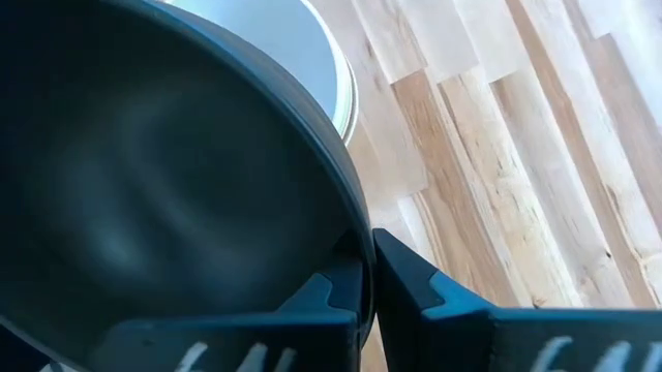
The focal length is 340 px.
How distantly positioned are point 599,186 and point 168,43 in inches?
15.07

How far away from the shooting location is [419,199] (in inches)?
14.16

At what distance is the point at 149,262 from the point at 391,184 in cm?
26.1

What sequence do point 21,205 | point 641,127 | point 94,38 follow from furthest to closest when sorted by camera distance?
point 641,127 > point 21,205 > point 94,38

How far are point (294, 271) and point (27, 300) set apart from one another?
0.104 meters

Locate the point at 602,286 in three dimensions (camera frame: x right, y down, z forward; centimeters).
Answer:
(27.1, 10.3, 34.0)

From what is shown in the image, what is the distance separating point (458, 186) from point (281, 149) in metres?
0.274

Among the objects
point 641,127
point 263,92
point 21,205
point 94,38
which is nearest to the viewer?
point 263,92

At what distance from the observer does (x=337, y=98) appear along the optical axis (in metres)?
0.210

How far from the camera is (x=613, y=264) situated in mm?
335

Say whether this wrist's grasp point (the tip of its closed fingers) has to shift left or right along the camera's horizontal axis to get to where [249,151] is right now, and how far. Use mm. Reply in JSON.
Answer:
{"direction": "left", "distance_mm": 43}

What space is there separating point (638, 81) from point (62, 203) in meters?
0.435

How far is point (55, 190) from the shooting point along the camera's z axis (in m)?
0.132

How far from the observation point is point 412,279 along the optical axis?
0.071m

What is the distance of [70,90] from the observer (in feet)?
0.378

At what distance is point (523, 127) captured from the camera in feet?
1.077

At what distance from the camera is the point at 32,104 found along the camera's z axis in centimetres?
11.5

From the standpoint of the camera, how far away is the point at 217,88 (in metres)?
0.112

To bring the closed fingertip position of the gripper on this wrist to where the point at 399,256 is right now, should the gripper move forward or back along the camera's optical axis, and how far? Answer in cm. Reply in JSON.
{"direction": "back", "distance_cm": 2.6}

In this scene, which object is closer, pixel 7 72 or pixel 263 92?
pixel 263 92

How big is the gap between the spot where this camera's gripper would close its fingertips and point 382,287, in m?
0.026

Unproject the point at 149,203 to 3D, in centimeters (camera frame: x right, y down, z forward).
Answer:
(-7.9, 0.7, 14.0)

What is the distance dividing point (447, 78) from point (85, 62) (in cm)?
30.3

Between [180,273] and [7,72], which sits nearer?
[7,72]

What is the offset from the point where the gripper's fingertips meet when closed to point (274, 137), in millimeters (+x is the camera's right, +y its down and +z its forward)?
(-33, -36, 8)

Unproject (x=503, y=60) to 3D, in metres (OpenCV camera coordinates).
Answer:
(0.160, -0.122, 0.322)

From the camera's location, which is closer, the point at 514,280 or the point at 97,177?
the point at 97,177
